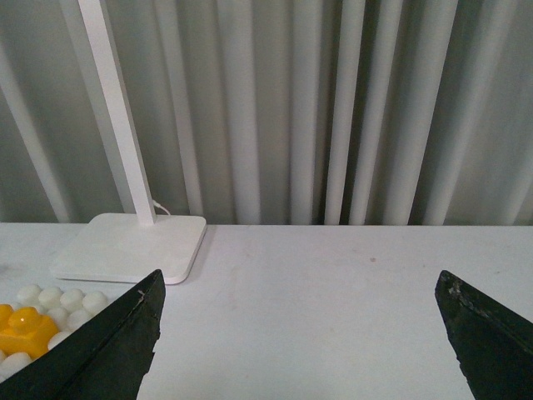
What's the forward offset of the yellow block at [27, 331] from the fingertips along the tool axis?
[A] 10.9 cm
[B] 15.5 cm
[B]
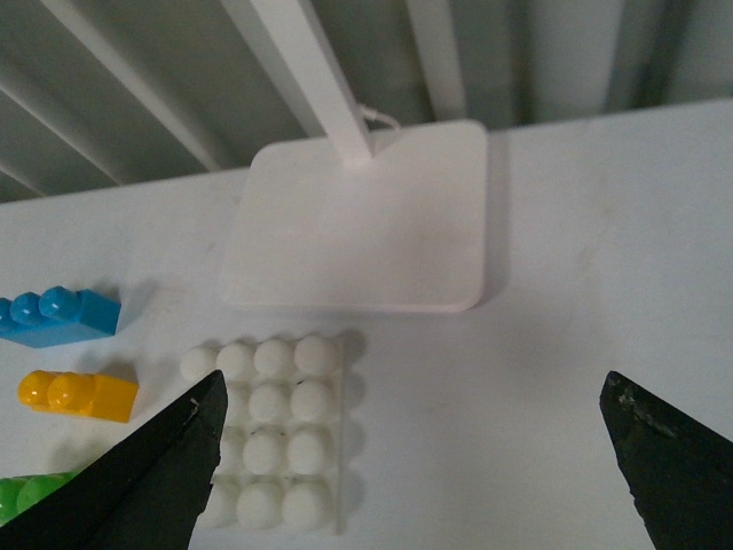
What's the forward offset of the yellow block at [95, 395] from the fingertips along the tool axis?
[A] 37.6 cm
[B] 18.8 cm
[B]
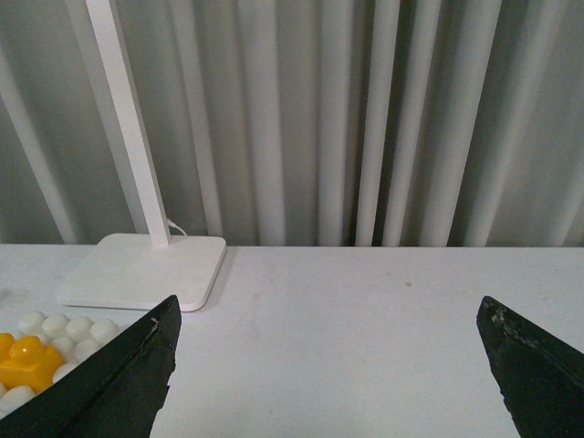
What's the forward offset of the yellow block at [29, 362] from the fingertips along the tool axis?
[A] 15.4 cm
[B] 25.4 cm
[A]
